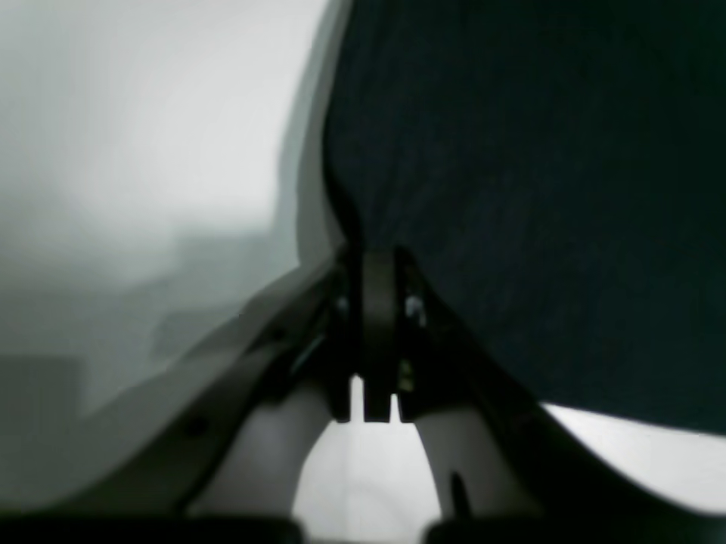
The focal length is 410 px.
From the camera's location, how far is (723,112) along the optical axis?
0.544 ft

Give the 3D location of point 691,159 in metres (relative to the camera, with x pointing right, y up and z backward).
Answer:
(0.134, 0.046, -0.164)

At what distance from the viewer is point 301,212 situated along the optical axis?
0.12 meters

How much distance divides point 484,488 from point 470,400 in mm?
13

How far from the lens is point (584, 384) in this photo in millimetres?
152

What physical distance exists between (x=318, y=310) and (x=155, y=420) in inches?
2.34

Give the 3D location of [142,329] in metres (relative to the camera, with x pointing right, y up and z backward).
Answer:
(-0.058, -0.015, -0.108)

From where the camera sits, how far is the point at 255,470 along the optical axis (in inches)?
2.61

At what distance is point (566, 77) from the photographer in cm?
15.0

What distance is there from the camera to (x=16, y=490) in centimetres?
10.1

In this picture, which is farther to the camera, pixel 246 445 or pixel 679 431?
pixel 679 431

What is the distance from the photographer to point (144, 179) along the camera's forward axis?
4.22 inches

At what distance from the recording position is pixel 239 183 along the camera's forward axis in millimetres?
114

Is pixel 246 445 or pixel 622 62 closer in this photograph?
pixel 246 445

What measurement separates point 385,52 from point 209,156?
0.07 metres

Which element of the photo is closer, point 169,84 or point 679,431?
point 169,84

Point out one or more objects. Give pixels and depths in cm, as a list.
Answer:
- dark cloth [594, 188]: 15.7 cm

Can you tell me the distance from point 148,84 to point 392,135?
0.230ft
